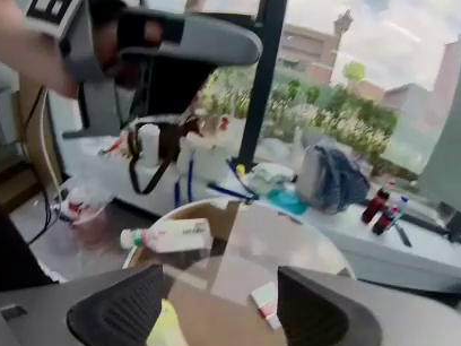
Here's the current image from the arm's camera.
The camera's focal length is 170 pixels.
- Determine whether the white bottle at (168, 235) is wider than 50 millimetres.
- yep
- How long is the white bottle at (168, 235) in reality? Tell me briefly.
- I make the white bottle at (168, 235) about 217 millimetres.
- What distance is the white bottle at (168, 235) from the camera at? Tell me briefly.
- Roughly 387 millimetres from the viewpoint.
